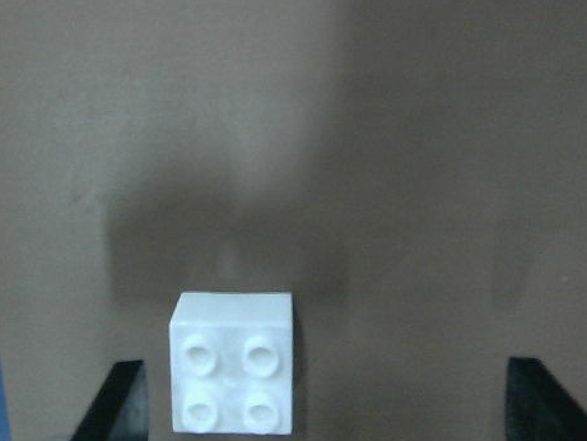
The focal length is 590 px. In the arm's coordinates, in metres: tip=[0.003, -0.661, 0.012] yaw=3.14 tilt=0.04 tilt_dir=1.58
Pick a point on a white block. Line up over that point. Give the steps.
White block: pixel (231, 339)
Where the gripper would land: (325, 340)
Error right in the picture ≈ -0.026 m
Error up in the picture ≈ 0.010 m
Picture right, in the arm's axes = (cos(yaw), sin(yaw)) = (cos(3.14), sin(3.14)) = (-1.000, 0.002)
Picture up, in the arm's axes = (-sin(yaw), cos(yaw)) = (-0.002, -1.000)
Move = error right × picture right + error up × picture up = -0.026 × (-1.000, 0.002) + 0.010 × (-0.002, -1.000) = (0.026, -0.010) m
Target = tip + move = (0.003, -0.661) + (0.026, -0.010) = (0.029, -0.671) m
Distance to move = √(0.026² + (-0.010)²) = 0.028 m
Lined up to begin with (within 0.02 m)? 0.028 ≥ 0.02, so no
